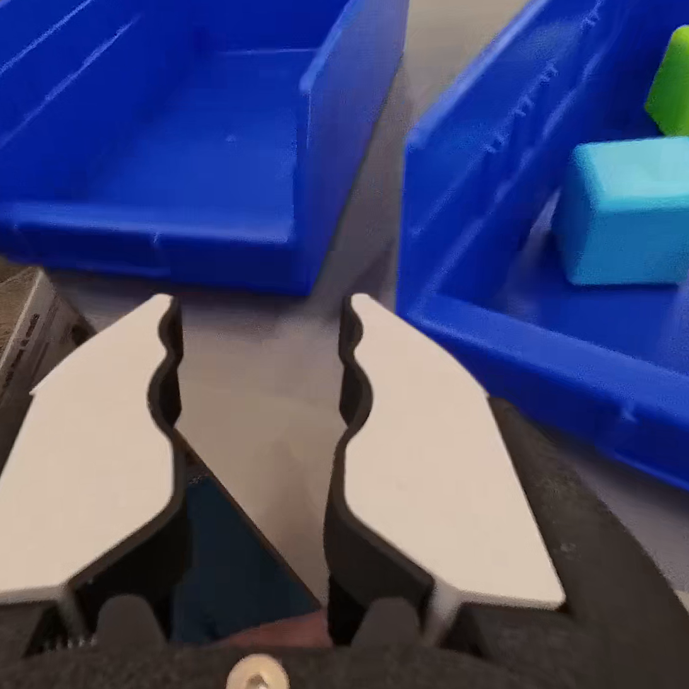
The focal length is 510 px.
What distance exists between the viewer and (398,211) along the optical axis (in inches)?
10.83

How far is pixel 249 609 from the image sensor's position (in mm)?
225

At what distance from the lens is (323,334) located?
0.225 meters

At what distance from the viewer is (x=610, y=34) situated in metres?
0.259

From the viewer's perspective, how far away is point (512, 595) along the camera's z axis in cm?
6.6

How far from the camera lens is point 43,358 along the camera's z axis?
0.483m

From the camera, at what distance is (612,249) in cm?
21.1

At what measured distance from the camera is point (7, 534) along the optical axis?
2.40 inches
